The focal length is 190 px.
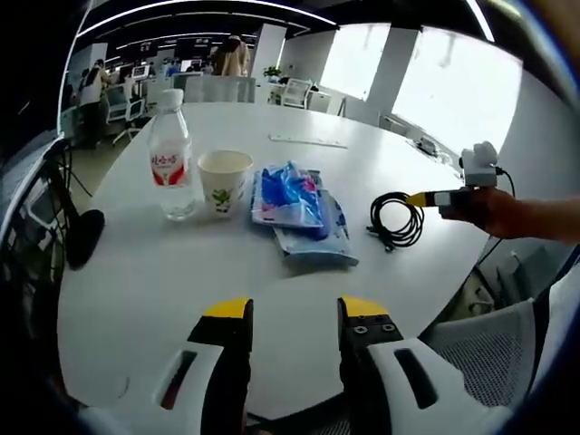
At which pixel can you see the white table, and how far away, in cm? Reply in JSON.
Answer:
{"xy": [163, 290], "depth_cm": 16.3}

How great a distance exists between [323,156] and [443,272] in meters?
0.43

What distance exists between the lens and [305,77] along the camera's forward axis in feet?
13.67

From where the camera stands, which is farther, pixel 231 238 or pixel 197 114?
pixel 197 114

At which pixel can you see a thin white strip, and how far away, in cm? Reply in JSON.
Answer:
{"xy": [308, 140], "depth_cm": 59.8}

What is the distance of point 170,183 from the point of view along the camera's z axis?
194 mm

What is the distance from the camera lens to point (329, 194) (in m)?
0.35

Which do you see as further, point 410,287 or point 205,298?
point 410,287

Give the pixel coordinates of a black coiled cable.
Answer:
[397,220]

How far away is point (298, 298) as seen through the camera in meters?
0.20

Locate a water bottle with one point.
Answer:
(170, 154)

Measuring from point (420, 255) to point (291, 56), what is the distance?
6319mm

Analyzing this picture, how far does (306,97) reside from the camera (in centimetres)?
302.4

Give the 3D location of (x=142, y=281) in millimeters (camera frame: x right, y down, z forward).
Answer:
(-177, 75, 159)

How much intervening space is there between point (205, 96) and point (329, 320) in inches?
46.66

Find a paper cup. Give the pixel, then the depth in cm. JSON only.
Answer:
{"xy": [224, 181], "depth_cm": 21.8}

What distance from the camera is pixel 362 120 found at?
300.4cm

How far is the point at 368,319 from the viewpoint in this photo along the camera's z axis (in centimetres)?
8.2

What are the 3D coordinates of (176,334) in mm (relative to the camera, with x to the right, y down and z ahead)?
(-117, 117, 134)

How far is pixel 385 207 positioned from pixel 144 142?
659 millimetres

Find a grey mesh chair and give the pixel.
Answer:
[489,335]

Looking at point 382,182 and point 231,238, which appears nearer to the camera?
point 231,238

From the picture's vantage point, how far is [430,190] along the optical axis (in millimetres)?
604
